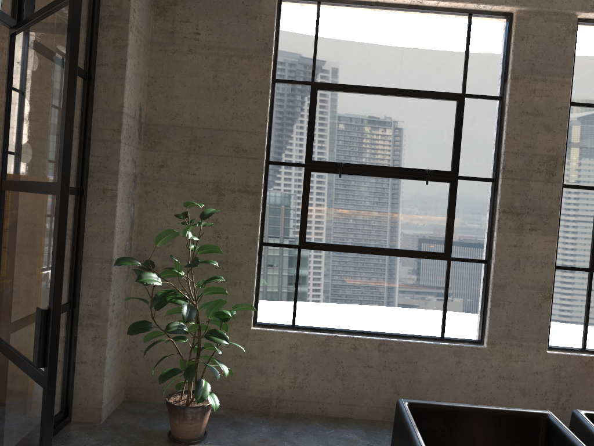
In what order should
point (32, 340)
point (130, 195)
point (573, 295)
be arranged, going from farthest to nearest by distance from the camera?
point (573, 295), point (130, 195), point (32, 340)

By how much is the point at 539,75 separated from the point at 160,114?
2.86 m

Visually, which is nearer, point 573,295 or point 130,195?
point 130,195

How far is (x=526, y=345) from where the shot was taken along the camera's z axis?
12.8ft

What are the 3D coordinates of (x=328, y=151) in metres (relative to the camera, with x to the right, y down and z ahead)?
(0.24, -0.54, 3.94)

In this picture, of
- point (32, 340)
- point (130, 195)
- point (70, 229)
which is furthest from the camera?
point (130, 195)

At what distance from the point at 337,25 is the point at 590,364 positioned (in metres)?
3.21

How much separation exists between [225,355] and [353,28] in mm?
2662

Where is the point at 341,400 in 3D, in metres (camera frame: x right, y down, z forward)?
(0.34, 1.35, 3.91)

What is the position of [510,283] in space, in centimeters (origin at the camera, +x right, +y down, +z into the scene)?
(161, 45, 388)

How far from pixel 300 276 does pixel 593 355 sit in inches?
91.1

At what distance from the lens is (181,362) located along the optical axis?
353cm

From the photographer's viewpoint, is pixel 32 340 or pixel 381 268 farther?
pixel 381 268

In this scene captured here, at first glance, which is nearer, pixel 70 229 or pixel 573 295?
pixel 70 229

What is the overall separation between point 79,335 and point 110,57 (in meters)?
1.87

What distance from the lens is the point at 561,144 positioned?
12.7ft

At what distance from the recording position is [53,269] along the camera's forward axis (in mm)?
1975

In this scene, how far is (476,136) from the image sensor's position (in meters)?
3.93

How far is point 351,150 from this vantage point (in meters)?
3.94

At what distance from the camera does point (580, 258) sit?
12.9 feet

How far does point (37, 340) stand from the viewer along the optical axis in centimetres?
200

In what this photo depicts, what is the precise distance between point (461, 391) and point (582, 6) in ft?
9.81

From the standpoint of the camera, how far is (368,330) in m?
3.97
